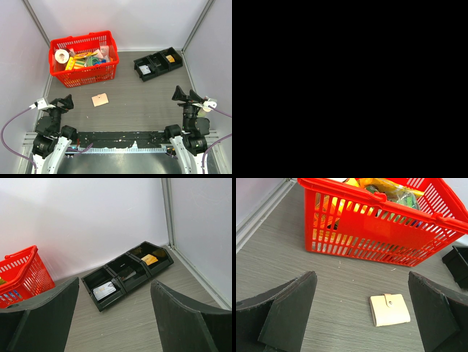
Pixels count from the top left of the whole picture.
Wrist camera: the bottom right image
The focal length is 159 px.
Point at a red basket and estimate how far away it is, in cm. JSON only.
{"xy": [377, 196], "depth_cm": 28.2}
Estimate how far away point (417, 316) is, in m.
0.126
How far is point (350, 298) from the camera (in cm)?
41.1
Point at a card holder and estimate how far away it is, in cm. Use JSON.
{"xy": [389, 309], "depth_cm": 41.2}
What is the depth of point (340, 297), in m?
0.402
